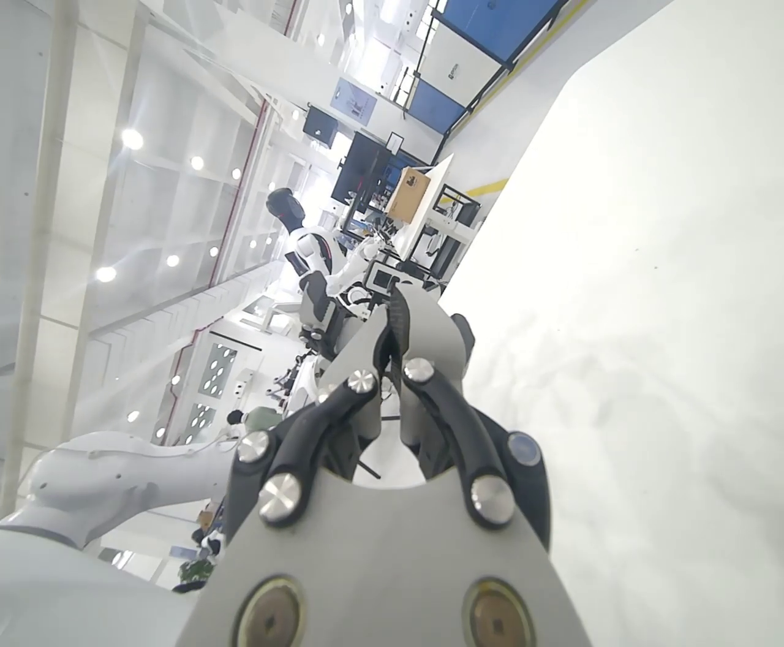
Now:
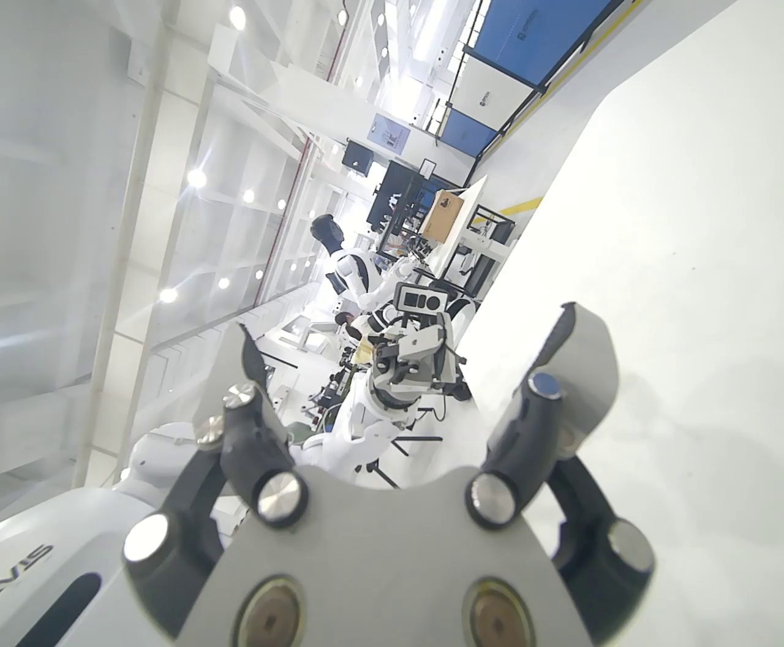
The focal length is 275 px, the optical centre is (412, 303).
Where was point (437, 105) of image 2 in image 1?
[405, 74]
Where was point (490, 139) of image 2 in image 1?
[458, 116]
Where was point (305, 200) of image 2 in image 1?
[263, 170]
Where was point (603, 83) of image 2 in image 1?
[572, 65]
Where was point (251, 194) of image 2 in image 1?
[199, 161]
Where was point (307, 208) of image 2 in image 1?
[266, 179]
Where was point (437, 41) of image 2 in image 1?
[405, 3]
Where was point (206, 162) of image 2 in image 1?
[140, 120]
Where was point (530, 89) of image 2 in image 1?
[498, 65]
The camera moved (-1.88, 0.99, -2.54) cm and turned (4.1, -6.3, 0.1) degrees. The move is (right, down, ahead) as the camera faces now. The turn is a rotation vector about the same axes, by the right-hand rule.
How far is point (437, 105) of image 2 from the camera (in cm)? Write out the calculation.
Same point in image 1: (405, 74)
Lens distortion: small
Without the rotation = (405, 74) rotated by (-4.1, 6.3, -0.1) degrees = (435, 105)
Disparity in x = 435 - 437 = -2 px, too small to triangulate
Estimated depth: about 495.9 cm
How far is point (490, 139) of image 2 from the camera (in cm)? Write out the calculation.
Same point in image 1: (458, 116)
Lens distortion: small
Without the rotation = (458, 116) rotated by (-4.1, 6.3, -0.1) degrees = (487, 139)
Disparity in x = 487 - 490 = -3 px, too small to triangulate
Estimated depth: about 466.6 cm
